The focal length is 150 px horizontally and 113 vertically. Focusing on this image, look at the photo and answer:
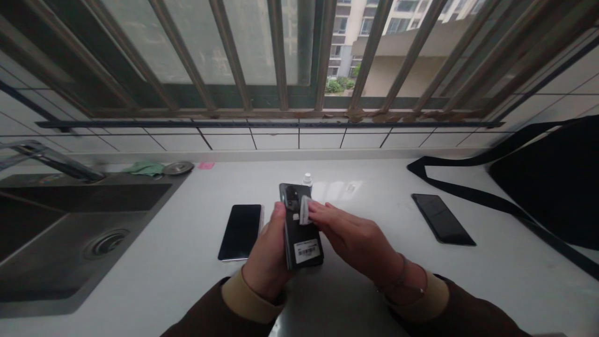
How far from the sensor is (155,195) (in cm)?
41.5

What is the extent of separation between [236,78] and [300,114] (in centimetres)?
18.5

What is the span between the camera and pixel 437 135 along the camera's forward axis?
1.846 ft

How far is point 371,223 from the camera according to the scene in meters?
0.23

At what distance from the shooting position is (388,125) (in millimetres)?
472

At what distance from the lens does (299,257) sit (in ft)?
0.68

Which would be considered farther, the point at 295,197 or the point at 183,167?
the point at 183,167

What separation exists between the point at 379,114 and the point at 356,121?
2.65 inches

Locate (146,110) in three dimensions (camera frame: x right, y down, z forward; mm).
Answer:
(-427, -214, 408)

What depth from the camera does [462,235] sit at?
0.34 metres

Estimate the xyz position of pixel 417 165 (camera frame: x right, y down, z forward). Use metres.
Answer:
(0.413, -0.019, 0.547)

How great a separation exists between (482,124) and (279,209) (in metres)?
0.73

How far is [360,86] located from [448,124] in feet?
1.12

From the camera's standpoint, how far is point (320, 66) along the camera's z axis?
35.2 centimetres

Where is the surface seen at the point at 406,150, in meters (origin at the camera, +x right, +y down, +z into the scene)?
(0.381, -0.092, 0.559)

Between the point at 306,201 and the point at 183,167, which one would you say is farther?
the point at 183,167

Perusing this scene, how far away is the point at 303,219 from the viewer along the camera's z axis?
23.7 cm

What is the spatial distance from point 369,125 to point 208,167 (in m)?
0.57

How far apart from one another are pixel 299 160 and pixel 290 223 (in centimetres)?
34.3

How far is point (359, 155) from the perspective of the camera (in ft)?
1.79
